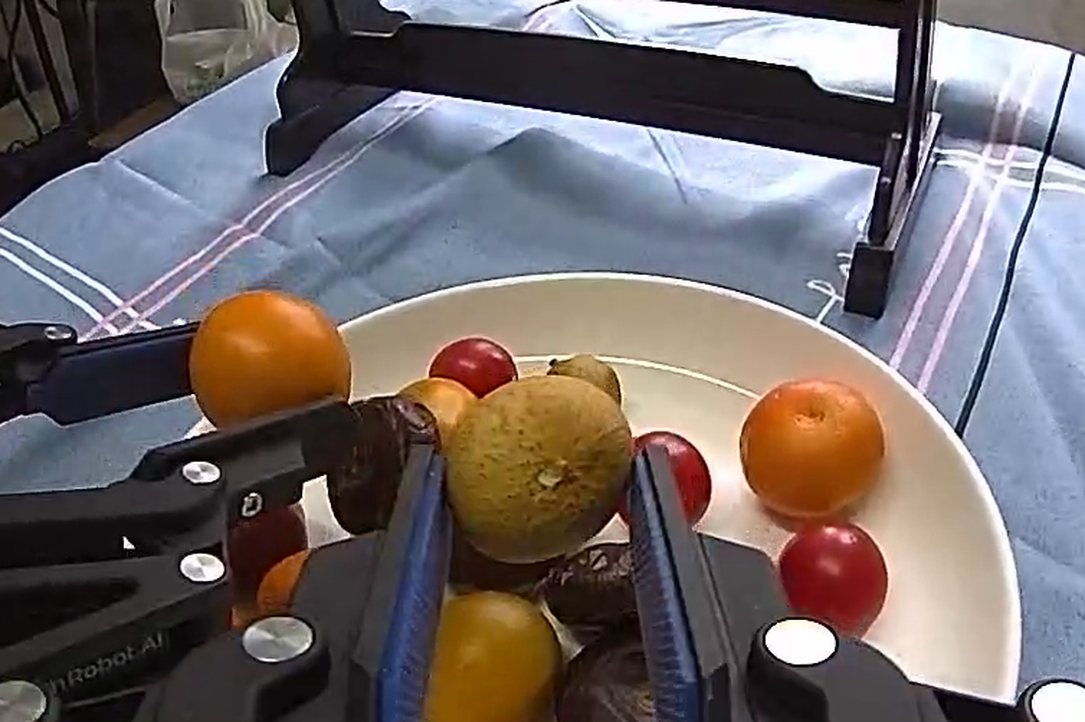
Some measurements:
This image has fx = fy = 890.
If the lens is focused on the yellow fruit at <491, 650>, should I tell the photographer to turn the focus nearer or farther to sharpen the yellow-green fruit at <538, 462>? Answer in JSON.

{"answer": "nearer"}

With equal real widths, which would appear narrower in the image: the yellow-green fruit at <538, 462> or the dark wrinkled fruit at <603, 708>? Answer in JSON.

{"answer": "the dark wrinkled fruit"}

